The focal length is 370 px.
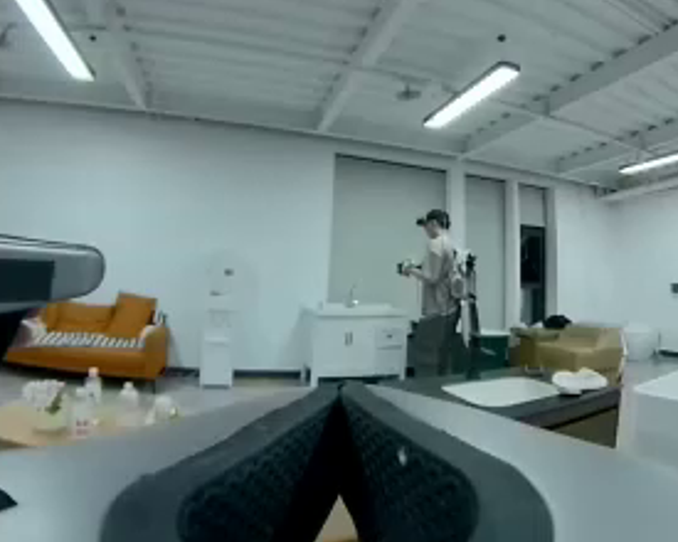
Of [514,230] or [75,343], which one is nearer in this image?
[75,343]

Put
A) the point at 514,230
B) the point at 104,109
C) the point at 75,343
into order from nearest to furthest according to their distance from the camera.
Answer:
the point at 75,343, the point at 104,109, the point at 514,230

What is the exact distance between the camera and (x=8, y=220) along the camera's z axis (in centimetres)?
303.3

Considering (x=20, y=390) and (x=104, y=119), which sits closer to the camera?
(x=20, y=390)

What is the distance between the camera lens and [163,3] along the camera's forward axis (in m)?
1.997

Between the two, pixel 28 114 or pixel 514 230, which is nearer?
pixel 28 114

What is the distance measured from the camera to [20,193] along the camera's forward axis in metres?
3.068

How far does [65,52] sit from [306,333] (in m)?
3.302

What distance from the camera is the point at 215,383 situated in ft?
11.227

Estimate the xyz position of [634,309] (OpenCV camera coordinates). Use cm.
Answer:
(436.3, 71.2, 474.3)

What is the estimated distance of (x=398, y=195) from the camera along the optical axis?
439.0cm

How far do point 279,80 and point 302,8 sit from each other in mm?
1051

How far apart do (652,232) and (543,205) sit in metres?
1.649

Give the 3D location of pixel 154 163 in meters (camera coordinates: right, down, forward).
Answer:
(-1.915, -1.058, 3.496)

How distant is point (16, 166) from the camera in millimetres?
3038

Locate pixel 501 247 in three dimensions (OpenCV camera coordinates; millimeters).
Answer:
(2194, -275, 4805)

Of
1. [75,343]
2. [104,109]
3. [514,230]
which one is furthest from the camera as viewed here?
[514,230]

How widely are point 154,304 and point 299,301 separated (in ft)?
4.804

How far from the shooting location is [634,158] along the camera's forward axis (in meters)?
3.778

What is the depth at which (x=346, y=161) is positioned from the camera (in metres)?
4.195

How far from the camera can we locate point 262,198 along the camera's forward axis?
3826 mm

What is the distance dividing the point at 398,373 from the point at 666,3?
12.467 feet

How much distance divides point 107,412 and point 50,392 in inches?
10.01
